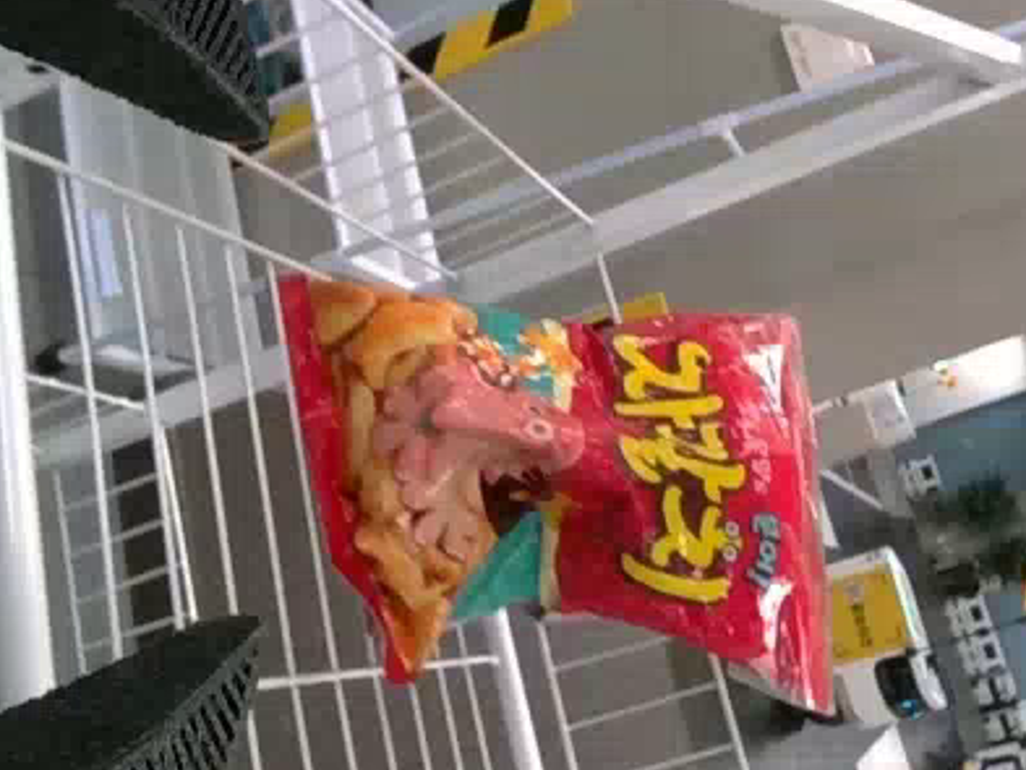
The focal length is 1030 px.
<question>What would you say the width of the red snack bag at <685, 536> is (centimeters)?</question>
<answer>10.8</answer>
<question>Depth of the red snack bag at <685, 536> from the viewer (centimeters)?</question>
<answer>37.5</answer>
